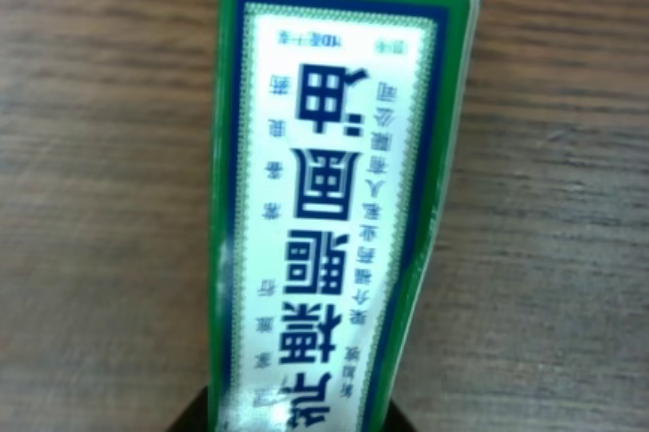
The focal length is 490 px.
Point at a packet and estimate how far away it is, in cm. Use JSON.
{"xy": [346, 45], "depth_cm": 6.4}
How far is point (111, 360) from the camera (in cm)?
9.9
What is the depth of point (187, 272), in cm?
9.6
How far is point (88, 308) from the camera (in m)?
0.10
